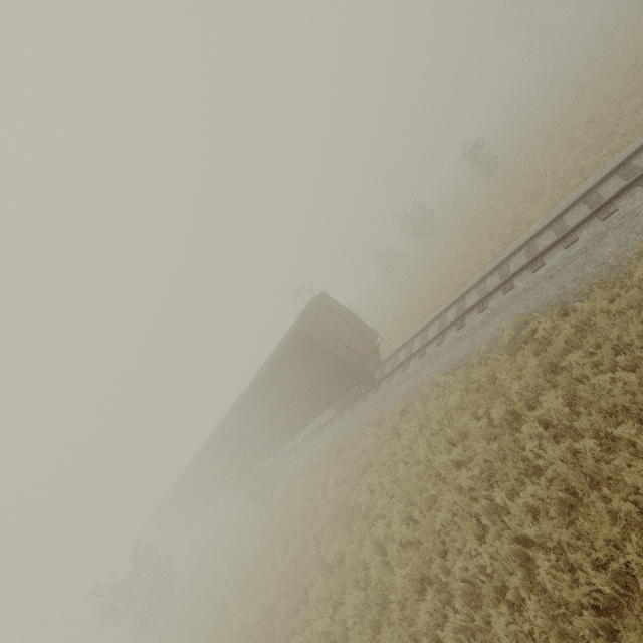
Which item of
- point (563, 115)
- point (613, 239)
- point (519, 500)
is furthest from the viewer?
point (563, 115)

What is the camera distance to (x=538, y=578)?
490 cm

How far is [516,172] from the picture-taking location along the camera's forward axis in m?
19.9

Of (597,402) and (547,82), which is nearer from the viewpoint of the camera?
(597,402)

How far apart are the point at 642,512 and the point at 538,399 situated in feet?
9.75

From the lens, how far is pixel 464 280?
15.5 m

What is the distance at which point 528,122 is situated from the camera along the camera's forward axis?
2525 centimetres

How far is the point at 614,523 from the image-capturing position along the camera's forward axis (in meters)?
4.92

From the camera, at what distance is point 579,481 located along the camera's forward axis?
5.50 metres

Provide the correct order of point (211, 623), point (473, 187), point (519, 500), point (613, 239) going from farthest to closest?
point (473, 187) > point (211, 623) > point (613, 239) > point (519, 500)

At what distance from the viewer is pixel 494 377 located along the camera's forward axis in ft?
28.1

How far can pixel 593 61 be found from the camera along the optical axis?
2030 centimetres

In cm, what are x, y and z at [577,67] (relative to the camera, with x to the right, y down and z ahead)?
(1821, -1806, 2289)

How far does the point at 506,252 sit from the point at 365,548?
11.9 m

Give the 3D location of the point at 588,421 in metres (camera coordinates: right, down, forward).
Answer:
(4.83, 1.81, 5.82)

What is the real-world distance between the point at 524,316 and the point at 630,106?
10.9 meters

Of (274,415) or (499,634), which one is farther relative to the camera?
(274,415)

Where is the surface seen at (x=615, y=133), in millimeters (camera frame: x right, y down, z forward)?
(11469, -7352, 12547)

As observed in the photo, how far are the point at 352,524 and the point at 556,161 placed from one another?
17.5 metres

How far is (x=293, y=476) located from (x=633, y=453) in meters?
16.6

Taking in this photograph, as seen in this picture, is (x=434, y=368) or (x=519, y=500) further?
(x=434, y=368)
